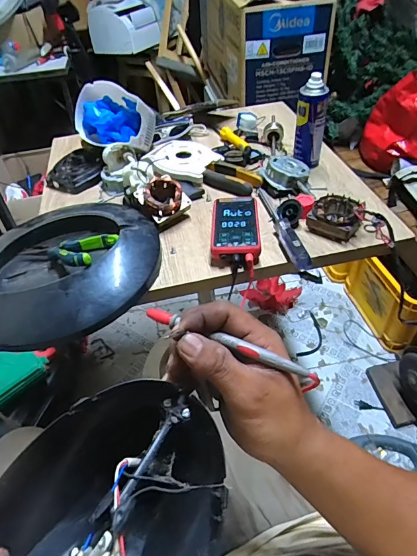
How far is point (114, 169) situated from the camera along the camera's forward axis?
72.5 centimetres

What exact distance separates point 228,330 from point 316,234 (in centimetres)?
37.8

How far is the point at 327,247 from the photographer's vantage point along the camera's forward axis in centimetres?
58.6

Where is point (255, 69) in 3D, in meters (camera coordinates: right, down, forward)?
(0.141, -0.619, 1.134)

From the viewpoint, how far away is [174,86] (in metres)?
2.05

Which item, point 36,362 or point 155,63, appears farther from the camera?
point 155,63

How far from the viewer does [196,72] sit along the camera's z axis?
1.99m

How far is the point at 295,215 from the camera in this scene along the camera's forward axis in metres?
0.62

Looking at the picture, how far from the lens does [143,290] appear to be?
0.54 metres

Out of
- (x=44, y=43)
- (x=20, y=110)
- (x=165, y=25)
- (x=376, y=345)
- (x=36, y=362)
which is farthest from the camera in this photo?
(x=20, y=110)

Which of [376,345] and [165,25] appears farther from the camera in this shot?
[165,25]

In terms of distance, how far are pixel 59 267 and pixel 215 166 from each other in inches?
14.17

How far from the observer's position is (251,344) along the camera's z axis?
0.28 m

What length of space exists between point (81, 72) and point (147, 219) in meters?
2.17

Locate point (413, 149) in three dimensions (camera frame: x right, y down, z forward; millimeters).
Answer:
(657, -411, 1222)

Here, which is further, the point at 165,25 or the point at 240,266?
the point at 165,25

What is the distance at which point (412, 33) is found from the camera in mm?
1323

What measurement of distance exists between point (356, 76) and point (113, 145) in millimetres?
1056

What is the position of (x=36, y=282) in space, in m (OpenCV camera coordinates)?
(-0.262, 0.007, 0.582)

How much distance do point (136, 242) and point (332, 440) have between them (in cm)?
38.5

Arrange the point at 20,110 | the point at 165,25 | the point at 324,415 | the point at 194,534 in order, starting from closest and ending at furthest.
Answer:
1. the point at 194,534
2. the point at 324,415
3. the point at 165,25
4. the point at 20,110

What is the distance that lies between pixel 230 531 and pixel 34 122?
8.795 feet

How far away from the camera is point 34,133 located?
249.4cm
